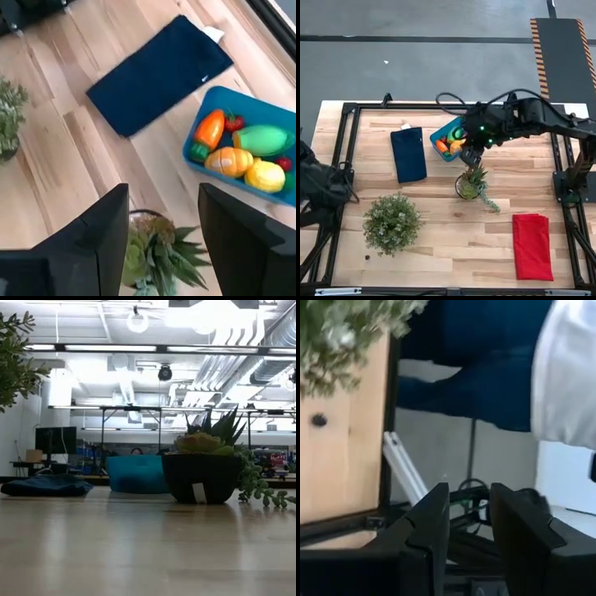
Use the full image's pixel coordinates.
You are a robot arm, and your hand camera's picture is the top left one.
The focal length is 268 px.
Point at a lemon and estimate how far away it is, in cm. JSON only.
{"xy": [264, 174], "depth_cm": 37.6}
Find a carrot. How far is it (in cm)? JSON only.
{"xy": [210, 130], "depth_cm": 41.3}
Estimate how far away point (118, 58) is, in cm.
50.1
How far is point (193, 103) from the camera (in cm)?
46.6
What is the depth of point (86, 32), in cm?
52.3
